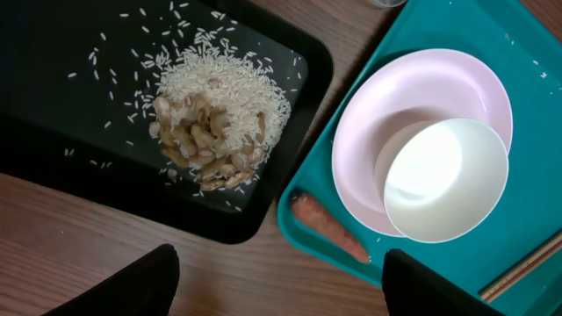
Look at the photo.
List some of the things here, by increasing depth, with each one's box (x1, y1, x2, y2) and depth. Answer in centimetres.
black tray: [0, 0, 333, 243], 22.7 cm
brown bean: [154, 97, 171, 124], 24.0 cm
white rice pile: [155, 40, 291, 159], 24.1 cm
brown bean: [172, 126, 198, 155], 24.4 cm
brown bean: [160, 124, 177, 147], 24.8 cm
brown bean: [148, 121, 161, 138], 24.8 cm
brown bean: [162, 146, 189, 169], 25.2 cm
brown bean: [190, 154, 215, 166], 25.2 cm
brown bean: [241, 134, 255, 155], 25.4 cm
brown bean: [231, 154, 250, 172], 26.0 cm
brown bean: [220, 163, 236, 177], 26.2 cm
carrot: [292, 193, 371, 264], 26.5 cm
brown bean: [248, 147, 264, 165], 26.5 cm
pink plate: [332, 49, 513, 237], 26.7 cm
brown bean: [224, 173, 241, 189], 26.8 cm
brown bean: [200, 180, 225, 191], 26.9 cm
teal tray: [277, 0, 562, 316], 27.1 cm
white bowl: [384, 118, 508, 243], 29.5 cm
wooden chopstick: [479, 229, 562, 303], 36.1 cm

